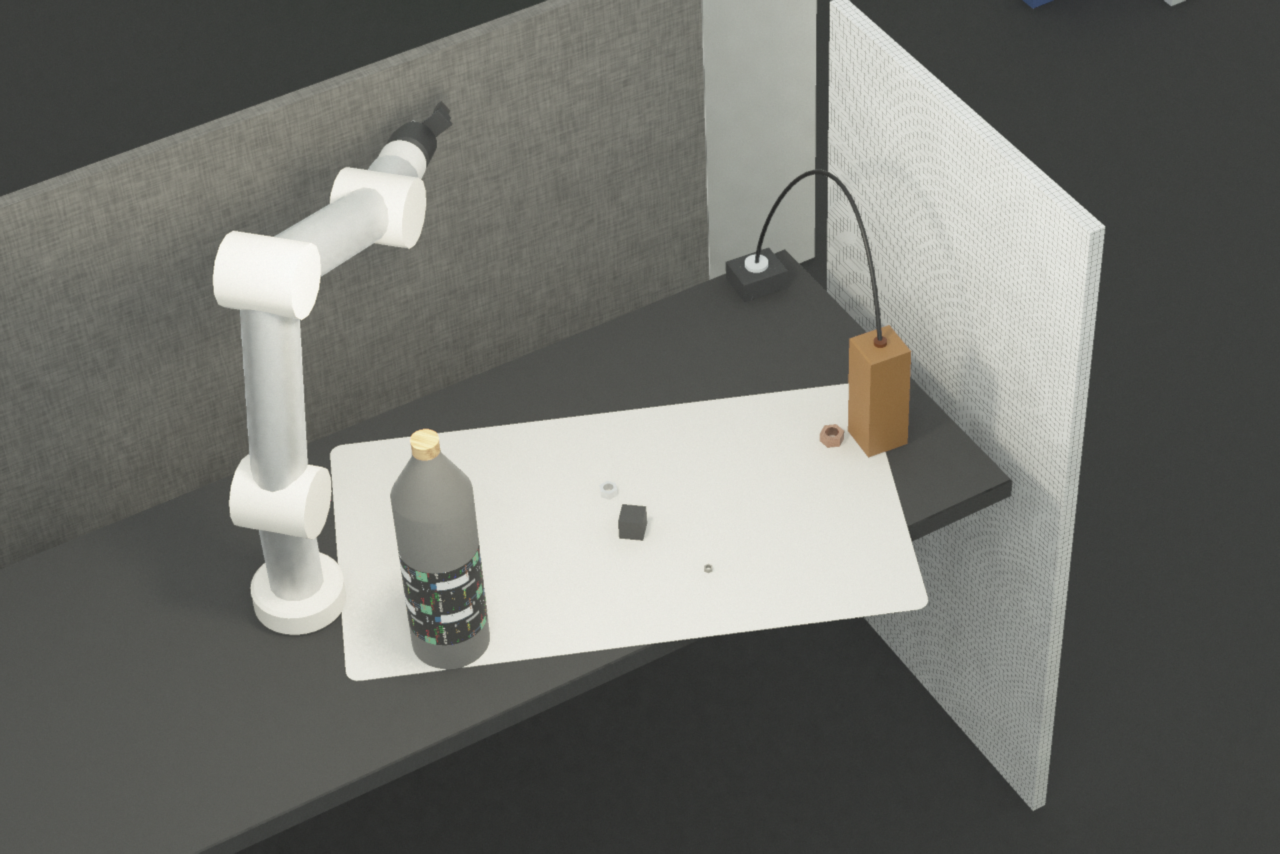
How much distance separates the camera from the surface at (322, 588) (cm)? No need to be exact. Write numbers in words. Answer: Three hundred one centimetres
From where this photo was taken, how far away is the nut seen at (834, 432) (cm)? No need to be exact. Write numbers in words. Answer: Three hundred twenty centimetres
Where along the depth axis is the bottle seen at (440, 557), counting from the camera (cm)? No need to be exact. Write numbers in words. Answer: Two hundred eighty-four centimetres
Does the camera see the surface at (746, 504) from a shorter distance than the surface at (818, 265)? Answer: Yes
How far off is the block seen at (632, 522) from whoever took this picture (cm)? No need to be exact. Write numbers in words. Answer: Three hundred seven centimetres
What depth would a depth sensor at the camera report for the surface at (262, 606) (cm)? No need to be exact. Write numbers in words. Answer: Two hundred ninety-nine centimetres
